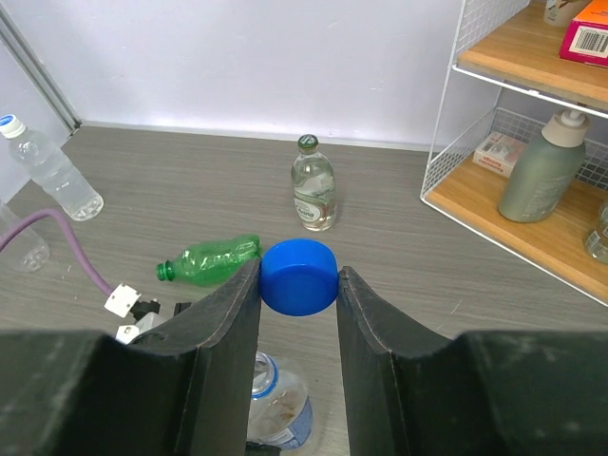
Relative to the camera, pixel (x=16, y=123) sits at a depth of 543 millimetres.
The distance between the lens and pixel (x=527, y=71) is 401 millimetres.
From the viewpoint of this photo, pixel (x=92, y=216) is 686 millimetres away.
